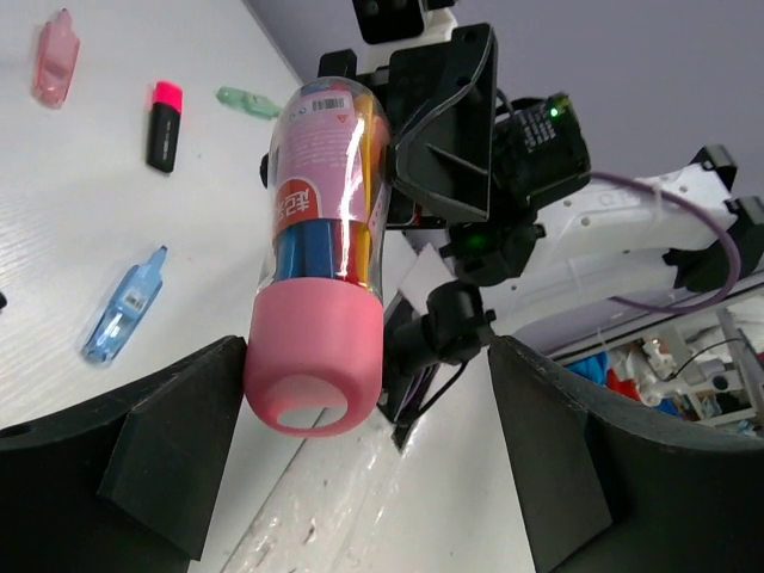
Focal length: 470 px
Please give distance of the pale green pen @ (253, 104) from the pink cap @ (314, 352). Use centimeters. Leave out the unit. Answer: 55.3
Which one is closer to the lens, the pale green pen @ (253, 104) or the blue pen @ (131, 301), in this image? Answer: blue pen
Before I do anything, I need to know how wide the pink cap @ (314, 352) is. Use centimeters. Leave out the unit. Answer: 3.9
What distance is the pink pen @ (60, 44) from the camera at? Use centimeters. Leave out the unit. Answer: 39.3
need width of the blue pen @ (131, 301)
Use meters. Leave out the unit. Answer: 0.026
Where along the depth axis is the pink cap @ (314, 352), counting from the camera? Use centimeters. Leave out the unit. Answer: 12.6
